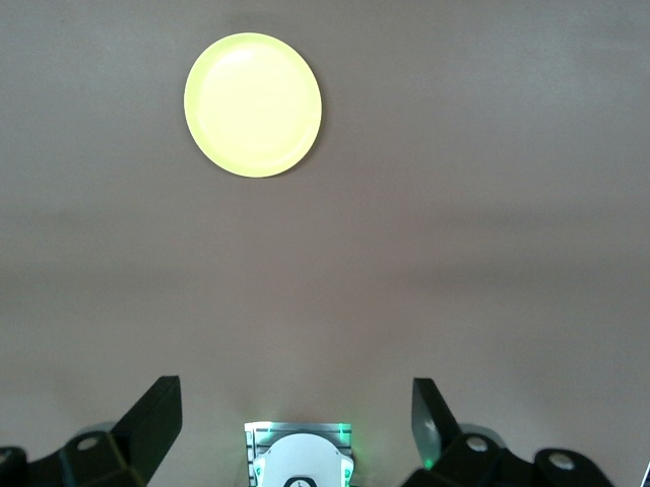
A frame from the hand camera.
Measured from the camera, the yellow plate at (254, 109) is 54.2 centimetres away.
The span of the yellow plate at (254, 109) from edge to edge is 18.6 centimetres.
